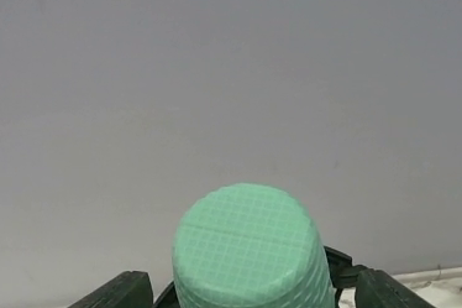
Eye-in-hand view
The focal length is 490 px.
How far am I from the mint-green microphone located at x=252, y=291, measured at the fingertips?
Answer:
about 4.0 cm
